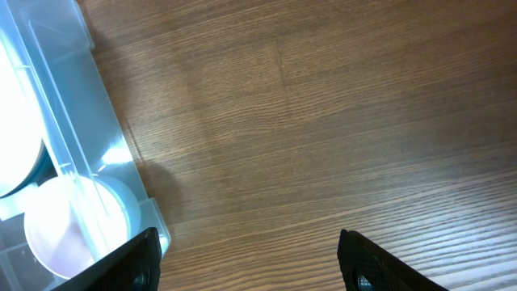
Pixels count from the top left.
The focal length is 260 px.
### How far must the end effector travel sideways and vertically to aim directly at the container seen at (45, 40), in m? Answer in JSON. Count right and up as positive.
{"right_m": -0.196, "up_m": 0.059}

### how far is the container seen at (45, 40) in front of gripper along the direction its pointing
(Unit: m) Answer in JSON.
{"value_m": 0.185}

